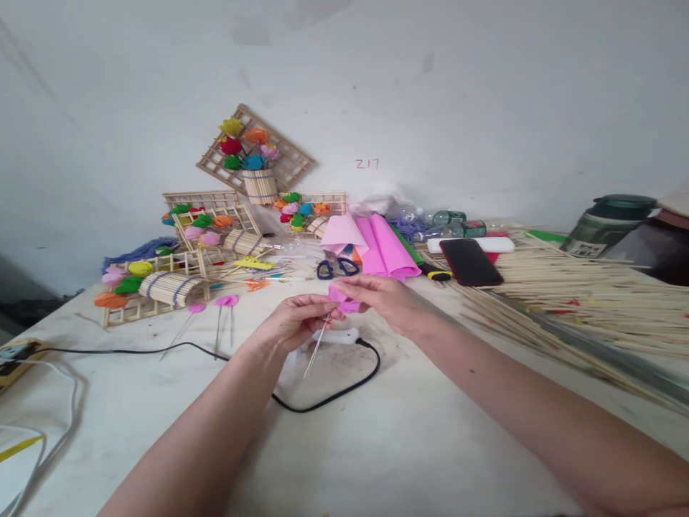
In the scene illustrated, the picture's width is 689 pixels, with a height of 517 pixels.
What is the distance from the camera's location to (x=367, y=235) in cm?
58.1

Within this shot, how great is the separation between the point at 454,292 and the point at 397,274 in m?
0.114

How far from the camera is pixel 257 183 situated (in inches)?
22.35

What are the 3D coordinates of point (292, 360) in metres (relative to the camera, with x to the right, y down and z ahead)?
(-0.075, 0.193, 0.317)

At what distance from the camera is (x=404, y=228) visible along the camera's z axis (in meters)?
0.640

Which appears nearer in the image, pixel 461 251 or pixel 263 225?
pixel 461 251

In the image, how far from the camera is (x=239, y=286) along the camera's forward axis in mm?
485

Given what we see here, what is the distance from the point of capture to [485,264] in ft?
1.635

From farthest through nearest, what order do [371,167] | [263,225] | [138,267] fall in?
[263,225], [371,167], [138,267]

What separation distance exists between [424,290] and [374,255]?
0.144 meters

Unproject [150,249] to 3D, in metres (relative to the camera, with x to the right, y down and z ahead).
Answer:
(-0.593, -0.036, 0.635)

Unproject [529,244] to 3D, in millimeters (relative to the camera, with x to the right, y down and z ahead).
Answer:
(470, -47, 622)

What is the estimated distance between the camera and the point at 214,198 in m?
0.603

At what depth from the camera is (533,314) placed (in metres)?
0.402

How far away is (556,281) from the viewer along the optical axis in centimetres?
46.0

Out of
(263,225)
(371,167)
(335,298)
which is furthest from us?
(263,225)

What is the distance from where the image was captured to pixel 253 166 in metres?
0.528

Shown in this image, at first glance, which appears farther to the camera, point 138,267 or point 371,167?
point 371,167

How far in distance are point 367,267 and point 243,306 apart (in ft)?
0.910

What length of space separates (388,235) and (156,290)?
0.527m

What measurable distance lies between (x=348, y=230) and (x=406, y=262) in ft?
0.542

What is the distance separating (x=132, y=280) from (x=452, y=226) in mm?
775

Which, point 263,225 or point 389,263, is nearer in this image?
point 389,263
